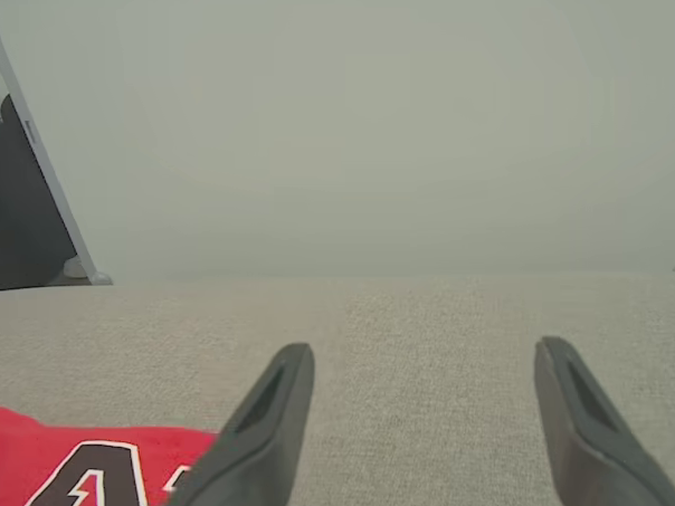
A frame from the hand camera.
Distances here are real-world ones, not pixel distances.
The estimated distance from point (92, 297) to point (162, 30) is 42.0 cm.
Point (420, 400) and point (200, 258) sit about 70.4 cm from each other.
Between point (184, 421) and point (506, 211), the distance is 53.6 cm.
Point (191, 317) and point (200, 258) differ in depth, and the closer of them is point (191, 317).
